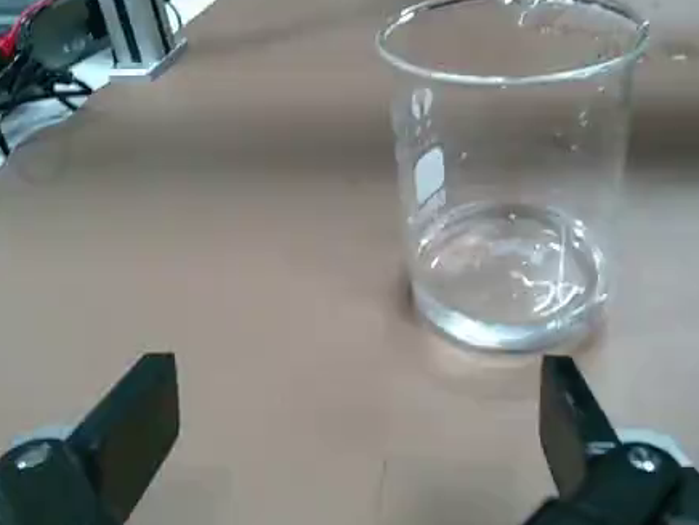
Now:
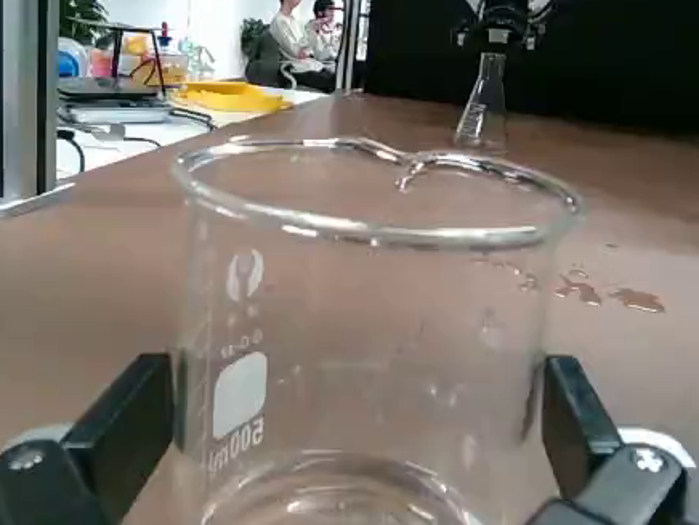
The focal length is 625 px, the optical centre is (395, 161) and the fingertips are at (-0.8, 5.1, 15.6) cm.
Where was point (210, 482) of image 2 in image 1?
[419, 228]
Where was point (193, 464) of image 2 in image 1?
[409, 220]
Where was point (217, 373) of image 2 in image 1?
[414, 165]
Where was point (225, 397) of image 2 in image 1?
[420, 179]
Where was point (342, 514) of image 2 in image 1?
[502, 239]
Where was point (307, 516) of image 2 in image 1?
[480, 242]
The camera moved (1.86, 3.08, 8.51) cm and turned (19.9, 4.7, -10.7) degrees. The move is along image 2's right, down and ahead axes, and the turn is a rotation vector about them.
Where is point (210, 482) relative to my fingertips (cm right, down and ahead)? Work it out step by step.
Same point in image 1: (419, 228)
Lens distortion: small
Without the rotation = (419, 228) rotated by (-19.9, -4.7, 10.7) degrees = (331, 464)
Parallax in x = 331 - 210 = 121 px
Pixels from centre = 331 - 395 = -64 px
Depth = (focal length * move right - pixels from centre * move ahead) / parallax = (625 * 1.86 - (-64) * 8.51) / 121 = (1162.5 - (-544.64)) / 121 = 1707.14 / 121 = 14.1 cm
Right of the camera = (x - centre x) * depth / focal length = (210 - 395) * 14.1 / 625 = -4.2 cm
Down from the camera = (y - centre y) * depth / focal length = (482 - 161) * 14.1 / 625 = 7.2 cm
From the fingertips = (right, down, depth) - fingertips = (-4.2, 7.2, 14.1) - (-0.8, 5.1, 15.6) = (-3.4, 2.1, -1.5) cm
If I closed now, would that point be between the fingertips? no
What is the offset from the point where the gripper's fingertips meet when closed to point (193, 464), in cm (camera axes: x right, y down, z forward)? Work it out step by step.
Same point in image 1: (409, 220)
Lens distortion: small
Without the rotation = (409, 220) rotated by (-19.9, -4.7, 10.7) degrees = (322, 452)
Parallax in x = 322 - 193 = 129 px
Pixels from centre = 322 - 395 = -73 px
Depth = (focal length * move right - pixels from centre * move ahead) / parallax = (625 * 1.86 - (-73) * 8.51) / 129 = (1162.5 - (-621.23)) / 129 = 1783.73 / 129 = 13.8 cm
Right of the camera = (x - centre x) * depth / focal length = (193 - 395) * 13.8 / 625 = -4.5 cm
Down from the camera = (y - centre y) * depth / focal length = (464 - 161) * 13.8 / 625 = 6.7 cm
From the fingertips = (right, down, depth) - fingertips = (-4.5, 6.7, 13.8) - (-0.8, 5.1, 15.6) = (-3.7, 1.6, -1.8) cm
If I closed now, would that point be between the fingertips? maybe
